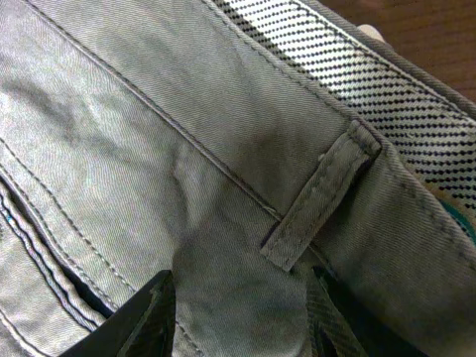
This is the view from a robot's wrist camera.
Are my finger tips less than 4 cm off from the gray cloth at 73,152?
nope
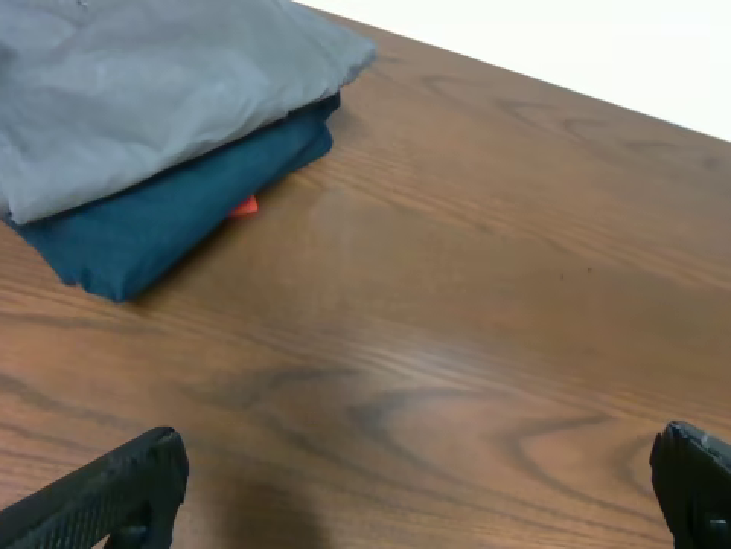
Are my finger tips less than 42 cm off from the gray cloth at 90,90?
yep
